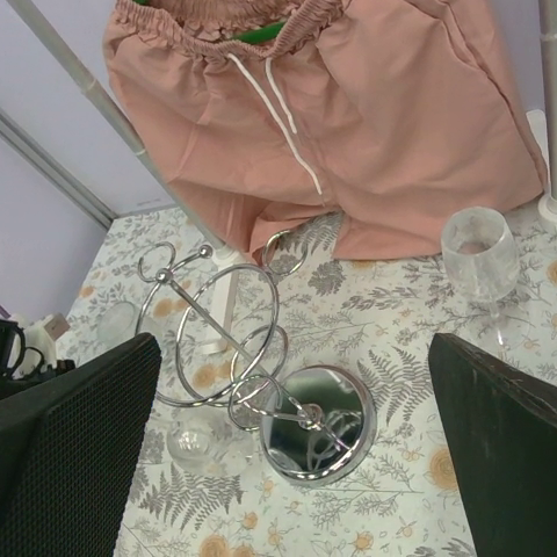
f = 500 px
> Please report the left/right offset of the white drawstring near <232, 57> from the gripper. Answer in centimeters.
6.4 centimeters to the left or so.
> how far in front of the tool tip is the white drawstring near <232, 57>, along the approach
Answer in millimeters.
The white drawstring near <232, 57> is 410 millimeters ahead.
